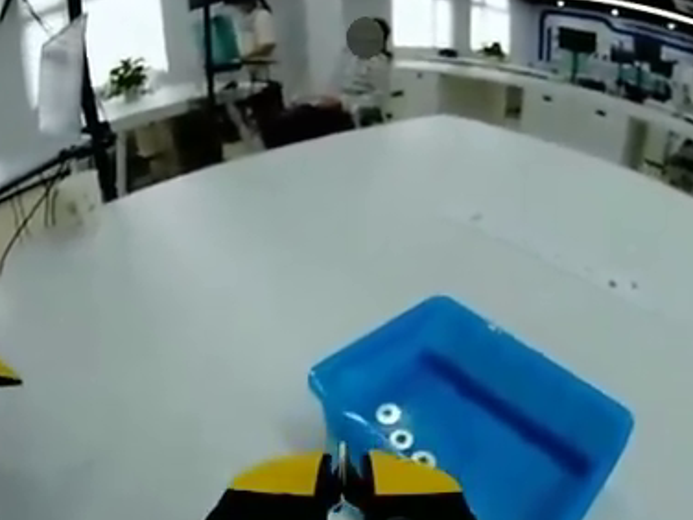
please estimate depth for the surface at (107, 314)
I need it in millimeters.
I'd estimate 342 mm.

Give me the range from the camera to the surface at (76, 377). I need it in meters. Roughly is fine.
Around 0.27 m.

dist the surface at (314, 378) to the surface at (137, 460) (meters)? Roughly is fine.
0.14 m or so.

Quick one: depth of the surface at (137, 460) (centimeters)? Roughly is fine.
It's 21 cm away.

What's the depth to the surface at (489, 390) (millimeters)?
About 254 mm from the camera.

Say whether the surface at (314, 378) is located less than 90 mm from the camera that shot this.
No.

